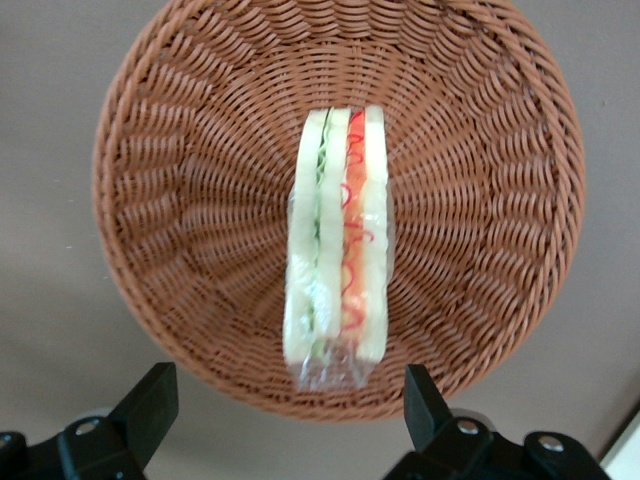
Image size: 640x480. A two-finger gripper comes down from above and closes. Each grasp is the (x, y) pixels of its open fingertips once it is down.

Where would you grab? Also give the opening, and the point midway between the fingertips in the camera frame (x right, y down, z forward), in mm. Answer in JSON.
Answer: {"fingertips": [[270, 245], [406, 244]], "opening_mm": 72, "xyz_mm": [8, 0, 205]}

